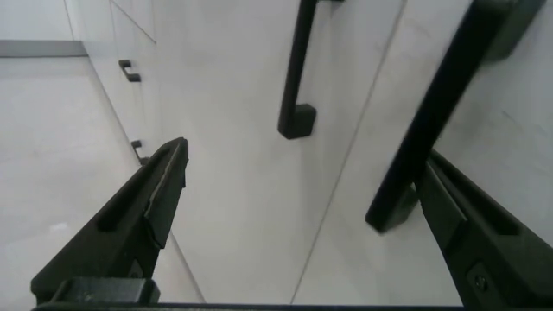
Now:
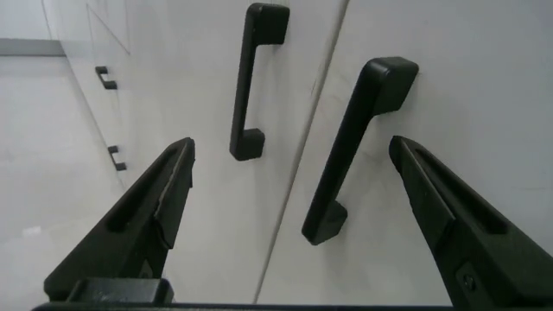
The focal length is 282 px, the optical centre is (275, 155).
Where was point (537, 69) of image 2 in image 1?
out of view
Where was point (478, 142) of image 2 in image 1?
out of view
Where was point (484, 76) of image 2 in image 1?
out of view
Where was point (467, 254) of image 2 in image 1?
on the gripper
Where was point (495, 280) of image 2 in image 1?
on the gripper
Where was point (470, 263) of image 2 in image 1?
on the gripper
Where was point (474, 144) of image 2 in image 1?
out of view
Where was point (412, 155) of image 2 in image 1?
on the gripper
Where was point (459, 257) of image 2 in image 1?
on the gripper
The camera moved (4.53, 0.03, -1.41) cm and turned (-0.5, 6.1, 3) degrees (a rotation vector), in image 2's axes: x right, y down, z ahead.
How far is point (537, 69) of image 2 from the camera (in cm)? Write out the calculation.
In image 1: out of view, so can't triangulate
Depth by eye ≈ 8.7 cm
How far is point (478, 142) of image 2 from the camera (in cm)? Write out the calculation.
In image 1: out of view, so can't triangulate
Depth by eye ≈ 10.4 cm
